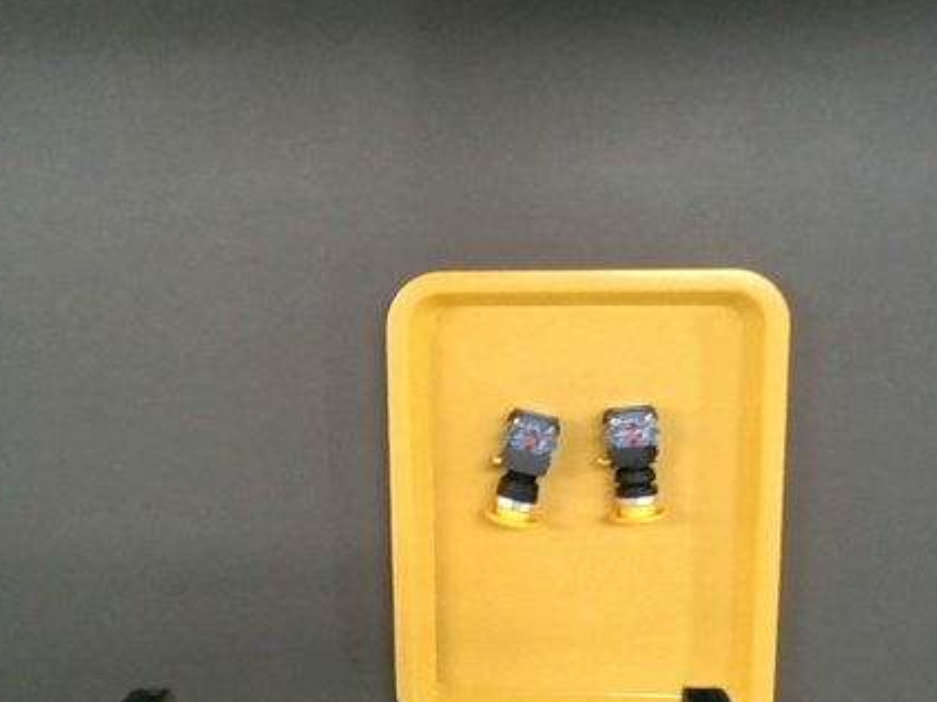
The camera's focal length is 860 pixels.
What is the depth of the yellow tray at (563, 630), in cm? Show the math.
Physical size ≈ 26.5 cm
Opposite edges: (393, 508), (780, 508)
Size in pixels = 780 - 393 = 387 px
Depth = focal length · physical size / size in pixels = 860 · 26.5 / 387 = 58.9 cm
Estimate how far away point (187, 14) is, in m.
0.593
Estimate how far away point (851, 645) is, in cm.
61.0
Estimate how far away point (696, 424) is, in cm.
59.6
